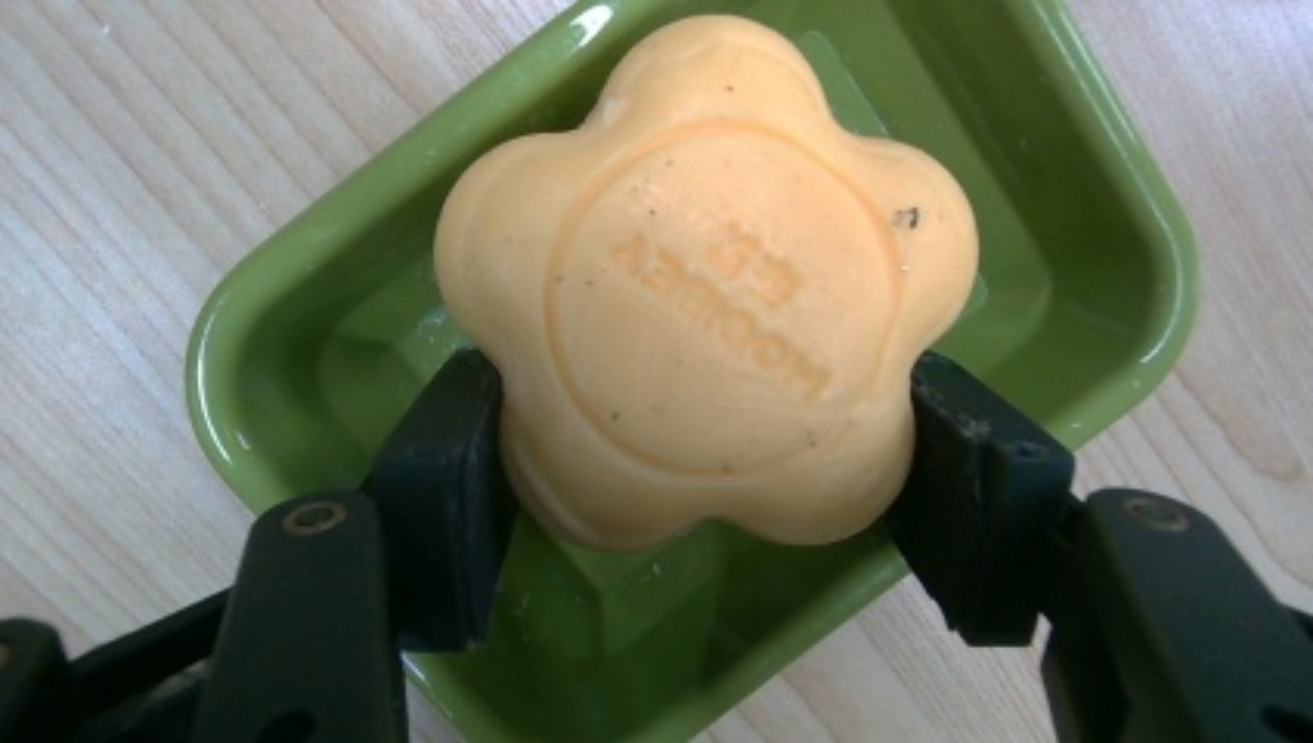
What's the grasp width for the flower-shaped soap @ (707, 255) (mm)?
Approximately 60 millimetres.

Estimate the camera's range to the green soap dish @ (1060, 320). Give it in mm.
Approximately 103 millimetres.

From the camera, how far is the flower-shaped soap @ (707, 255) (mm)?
Approximately 66 millimetres.

